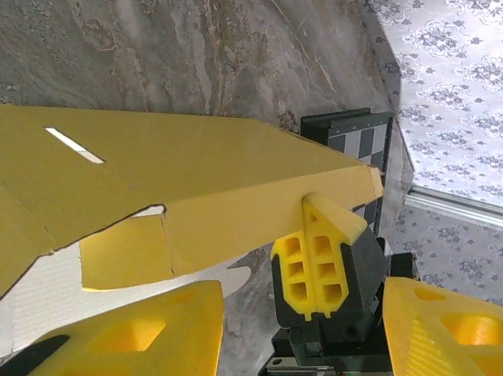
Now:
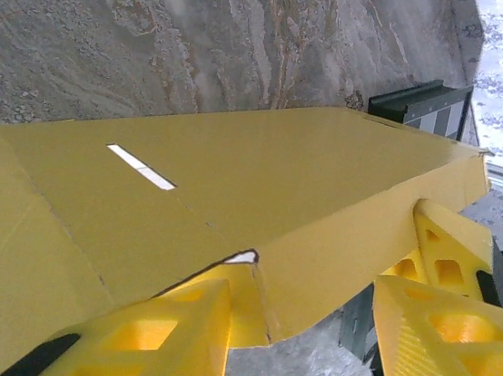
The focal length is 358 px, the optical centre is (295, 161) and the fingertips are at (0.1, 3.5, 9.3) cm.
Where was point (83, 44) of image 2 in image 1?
[57, 54]
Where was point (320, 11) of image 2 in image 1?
[252, 43]
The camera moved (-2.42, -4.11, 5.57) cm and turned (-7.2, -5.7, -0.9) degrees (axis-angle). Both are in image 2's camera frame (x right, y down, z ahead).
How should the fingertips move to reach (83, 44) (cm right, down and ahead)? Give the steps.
In image 1: (57, 54)
Lens distortion: small
Without the rotation = (57, 54) rotated by (7.2, 5.7, 0.9) degrees = (98, 7)
Shift in y = 7 - 44 = -37 px
Pixels from centre = 7 - 161 = -154 px
Depth = (focal length * move down - pixels from centre * move ahead) / shift = (358 * (-4.11) - (-154) * 5.57) / (-37) = (-1471.38 - (-857.78)) / (-37) = -613.6 / (-37) = 16.6 cm
Right of the camera ≈ -10.0 cm
Down from the camera ≈ -5.5 cm
Offset = (right, down, depth) - fingertips = (-10.0, -5.5, 16.6) - (0.1, 3.5, 9.3) = (-10.1, -9.0, 7.3) cm
Is that point where the fingertips would close? no
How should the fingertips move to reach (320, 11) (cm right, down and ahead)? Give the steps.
In image 1: (252, 43)
Lens distortion: small
Without the rotation = (252, 43) rotated by (7.2, 5.7, 0.9) degrees = (289, -9)
Shift in x = 289 - 320 = -31 px
Pixels from centre = 289 - 295 = -6 px
Depth = (focal length * move right - pixels from centre * move ahead) / shift = (358 * (-2.42) - (-6) * 5.57) / (-31) = (-866.36 - (-33.42)) / (-31) = -832.94 / (-31) = 26.9 cm
Right of the camera = (x - centre x) * depth / focal length = (320 - 295) * 26.9 / 358 = 1.9 cm
Down from the camera = (y - centre y) * depth / focal length = (11 - 161) * 26.9 / 358 = -11.3 cm
Offset = (right, down, depth) - fingertips = (1.9, -11.3, 26.9) - (0.1, 3.5, 9.3) = (1.8, -14.8, 17.6) cm
Is that point where the fingertips would close? no
